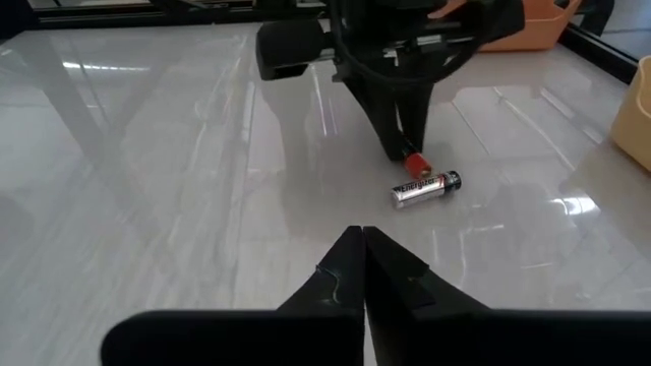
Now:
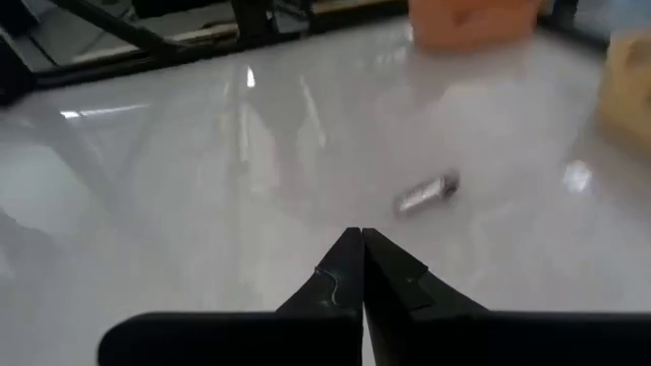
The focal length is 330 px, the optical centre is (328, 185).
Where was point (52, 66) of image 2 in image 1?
[55, 6]
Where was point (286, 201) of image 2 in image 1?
[282, 184]
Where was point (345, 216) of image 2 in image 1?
[340, 207]
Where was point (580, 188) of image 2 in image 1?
[580, 213]
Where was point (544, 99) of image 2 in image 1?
[558, 116]
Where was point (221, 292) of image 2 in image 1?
[204, 268]
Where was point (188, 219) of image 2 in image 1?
[180, 188]
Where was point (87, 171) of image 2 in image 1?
[81, 124]
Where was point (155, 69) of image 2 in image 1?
[163, 27]
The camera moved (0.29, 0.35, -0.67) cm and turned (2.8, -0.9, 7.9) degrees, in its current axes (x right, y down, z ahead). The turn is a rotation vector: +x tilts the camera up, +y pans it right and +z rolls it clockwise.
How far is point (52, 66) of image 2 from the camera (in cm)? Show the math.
Match in image 1: (55, 6)
Lens distortion: small
Without the rotation = (55, 6) rotated by (-2.8, 0.9, -7.9) degrees = (49, 66)
Disparity in x = 49 - 52 = -3 px, too small to triangulate
Depth by eye: about 53.8 cm
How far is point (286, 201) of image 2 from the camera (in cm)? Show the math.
Match in image 1: (282, 184)
Lens distortion: small
Without the rotation = (282, 184) rotated by (-2.8, 0.9, -7.9) degrees = (289, 206)
Disparity in y = 206 - 201 = 5 px, too small to triangulate
Depth by eye: about 25.8 cm
